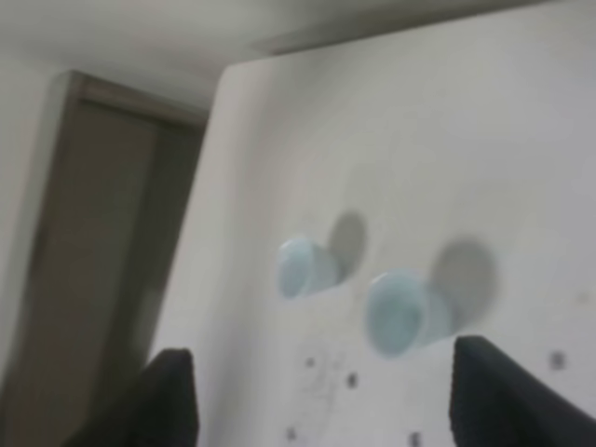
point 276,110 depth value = 63.7 cm
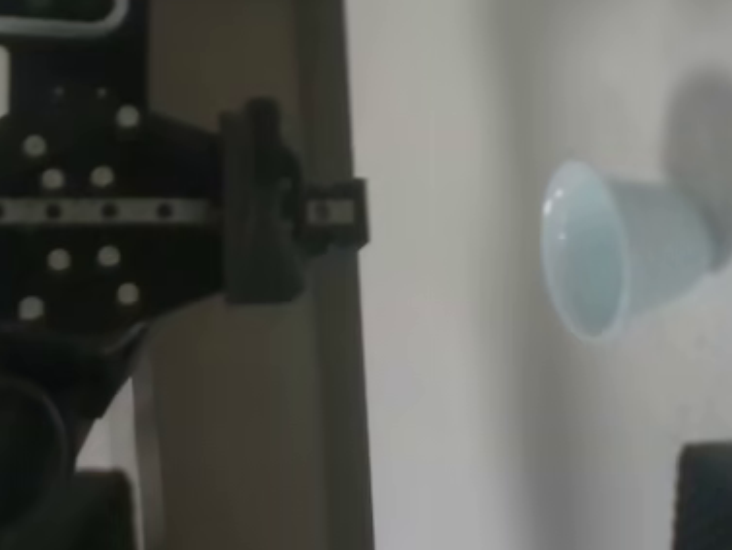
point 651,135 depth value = 41.4 cm
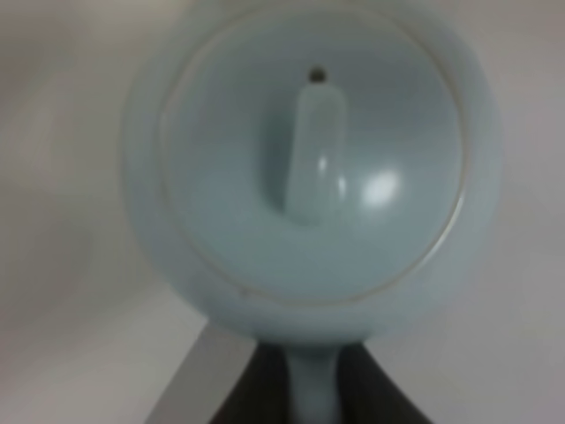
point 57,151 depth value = 17.7 cm
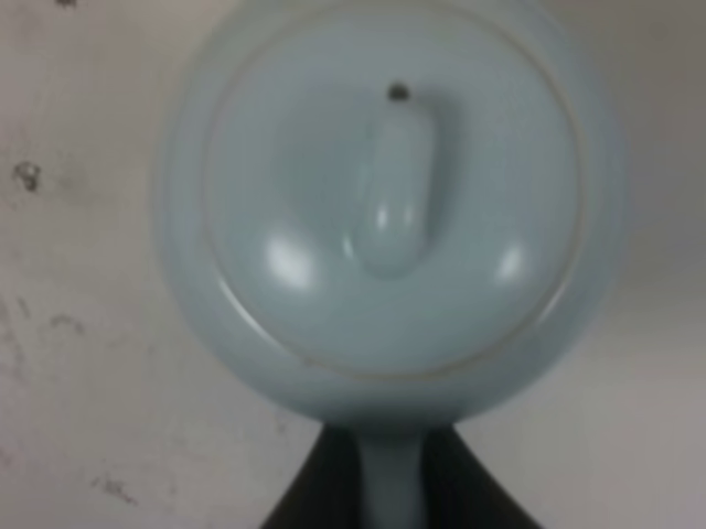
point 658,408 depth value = 23.2 cm
